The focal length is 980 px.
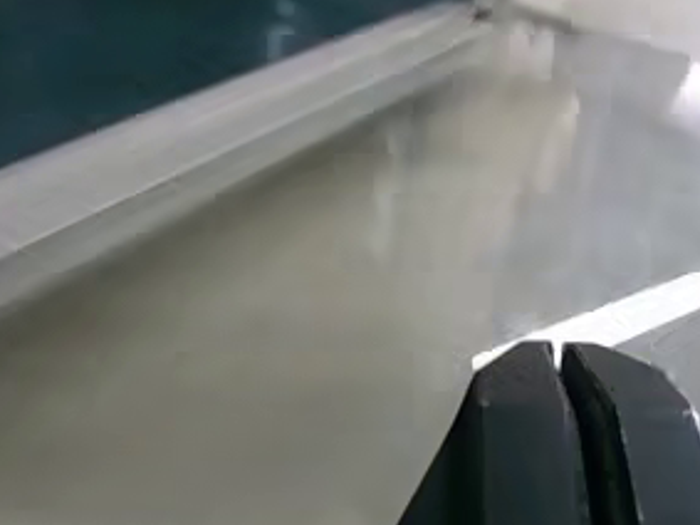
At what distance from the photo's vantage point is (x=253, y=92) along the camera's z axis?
227 mm

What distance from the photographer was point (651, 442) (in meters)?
0.071

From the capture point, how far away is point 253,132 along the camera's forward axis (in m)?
0.220

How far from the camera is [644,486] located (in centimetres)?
6.6

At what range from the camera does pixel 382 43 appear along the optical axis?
0.284 m
